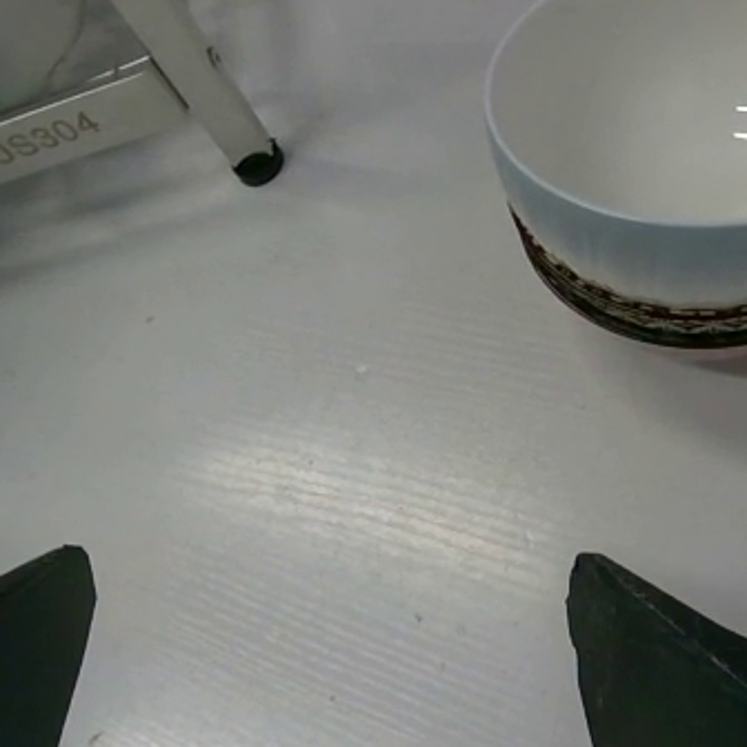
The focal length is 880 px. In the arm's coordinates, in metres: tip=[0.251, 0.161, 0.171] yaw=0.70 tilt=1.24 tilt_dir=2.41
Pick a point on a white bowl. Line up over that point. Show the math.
White bowl: at (725, 112)
Spot straight below the gripper: (520, 668)
Offset right in the picture ≈ 0.082 m
Offset up in the picture ≈ 0.148 m
Picture right, in the arm's axes = (cos(yaw), sin(yaw)) = (cos(0.70), sin(0.70)) = (0.765, 0.644)
Picture up, in the arm's axes = (-sin(yaw), cos(yaw)) = (-0.644, 0.765)
Move = offset right · picture right + offset up · picture up = 0.082 · (0.765, 0.644) + 0.148 · (-0.644, 0.765) = (-0.033, 0.166) m
Target = tip + move = (0.251, 0.161) + (-0.033, 0.166) = (0.218, 0.327) m
Length of the move = √((-0.033)² + 0.166²) = 0.169 m
Already lined up (within 0.02 m)? 0.169 ≥ 0.02, so no
